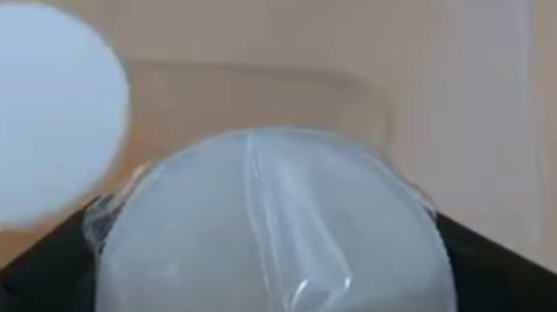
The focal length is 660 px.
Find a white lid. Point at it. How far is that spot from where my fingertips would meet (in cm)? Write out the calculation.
Where the fingertips would meet: pixel (265, 242), depth ≈ 11.0 cm
White lid: pixel (276, 294), depth ≈ 8.2 cm
Forward = object depth - fingertip depth = 8.2 - 11.0 = -2.8 cm
Right of the fingertips ≈ -0.1 cm
Down from the fingertips ≈ 0.2 cm
Straight-line distance = √(forward² + right² + down²) = √((-2.8)² + (-0.1)² + 0.2²) = 2.8 cm
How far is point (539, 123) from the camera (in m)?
0.205
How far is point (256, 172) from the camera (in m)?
0.093
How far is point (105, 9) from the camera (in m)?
0.214
